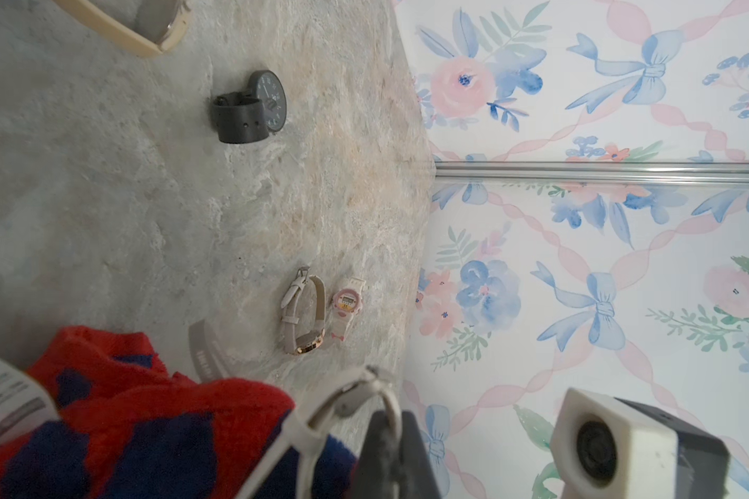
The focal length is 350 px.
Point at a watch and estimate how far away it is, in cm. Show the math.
Position in the image: (346, 303)
Edges: (330, 333), (361, 279)
Apparent size = √((361 − 330)² + (333 − 279)²) = 62 px
True size ≈ 6.5 cm
Distance from the camera = focal length × true size / apparent size = 350 × 6.5 / 62 = 36.7 cm
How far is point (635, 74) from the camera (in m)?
0.564
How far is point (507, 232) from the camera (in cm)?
78.0
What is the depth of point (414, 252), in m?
0.698
